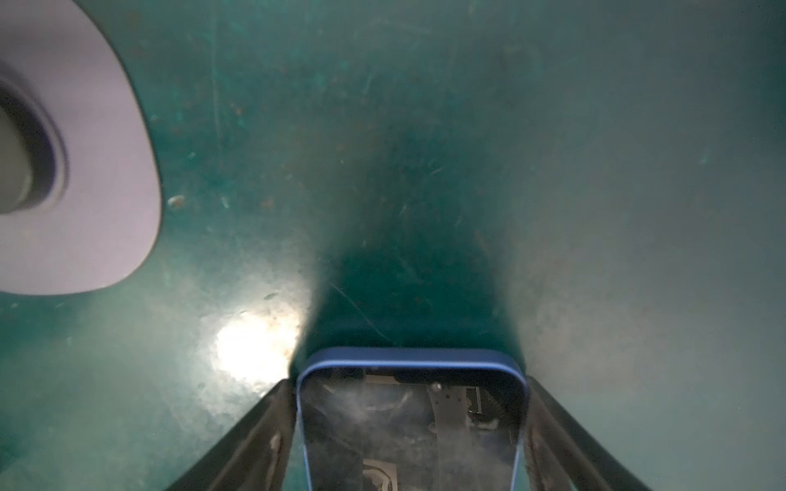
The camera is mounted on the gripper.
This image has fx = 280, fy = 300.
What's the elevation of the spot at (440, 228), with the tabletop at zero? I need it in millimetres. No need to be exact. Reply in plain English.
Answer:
It's 0 mm up.
